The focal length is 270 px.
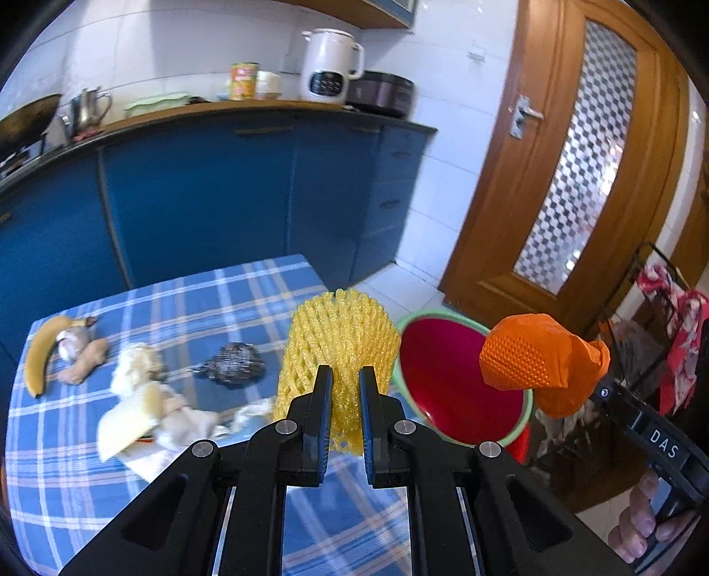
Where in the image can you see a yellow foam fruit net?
[338,341]

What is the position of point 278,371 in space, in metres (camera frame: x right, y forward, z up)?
(-0.077, 0.287, -0.076)

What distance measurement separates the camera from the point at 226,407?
24.3 centimetres

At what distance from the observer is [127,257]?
42.4 cm

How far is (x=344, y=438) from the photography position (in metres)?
0.116

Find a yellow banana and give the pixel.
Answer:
(42, 354)

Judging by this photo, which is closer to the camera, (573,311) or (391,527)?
(391,527)

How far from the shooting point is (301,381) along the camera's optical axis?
123 mm

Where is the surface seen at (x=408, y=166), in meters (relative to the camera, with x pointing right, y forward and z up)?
(0.269, 1.094, 0.607)

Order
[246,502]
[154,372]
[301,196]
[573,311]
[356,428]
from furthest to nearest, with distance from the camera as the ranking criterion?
[573,311], [301,196], [154,372], [356,428], [246,502]

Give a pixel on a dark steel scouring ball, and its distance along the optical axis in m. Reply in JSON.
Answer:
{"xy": [234, 365], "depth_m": 0.246}

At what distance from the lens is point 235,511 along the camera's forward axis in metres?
0.044

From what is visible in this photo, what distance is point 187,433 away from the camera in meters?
0.179

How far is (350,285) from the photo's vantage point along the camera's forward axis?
127.5cm

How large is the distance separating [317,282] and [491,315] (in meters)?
1.058

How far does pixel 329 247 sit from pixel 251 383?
0.773m

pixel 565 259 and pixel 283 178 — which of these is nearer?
pixel 283 178

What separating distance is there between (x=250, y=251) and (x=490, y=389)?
0.661m

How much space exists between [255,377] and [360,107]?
1.168 m

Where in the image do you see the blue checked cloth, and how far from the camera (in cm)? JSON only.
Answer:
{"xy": [185, 305], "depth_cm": 33.5}

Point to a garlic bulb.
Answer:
(71, 345)

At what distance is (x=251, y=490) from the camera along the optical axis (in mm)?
51
